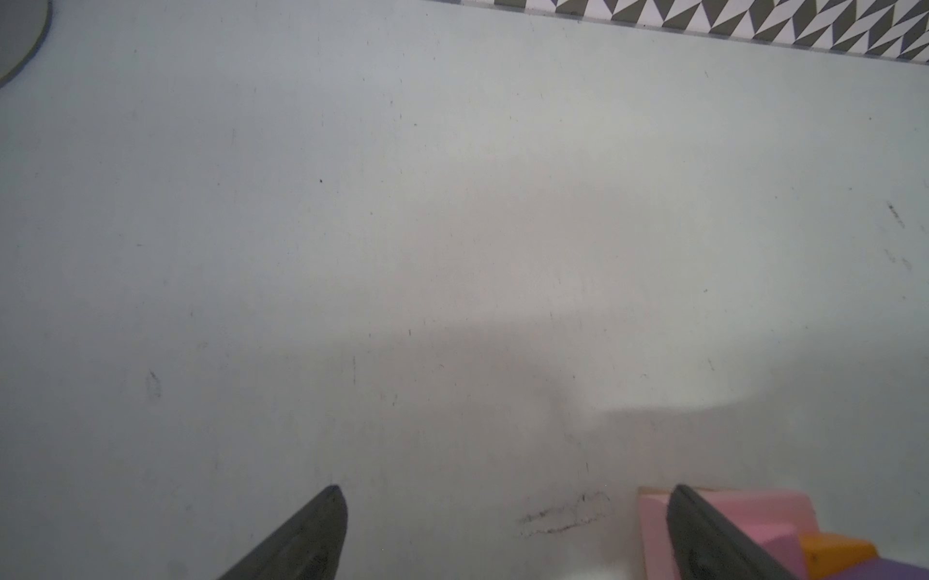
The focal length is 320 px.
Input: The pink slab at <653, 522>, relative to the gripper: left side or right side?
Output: right
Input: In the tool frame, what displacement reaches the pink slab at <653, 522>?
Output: 5.6 cm right / 2.8 cm down / 1.2 cm forward.
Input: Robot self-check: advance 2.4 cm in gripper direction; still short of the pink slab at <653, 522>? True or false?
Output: False.
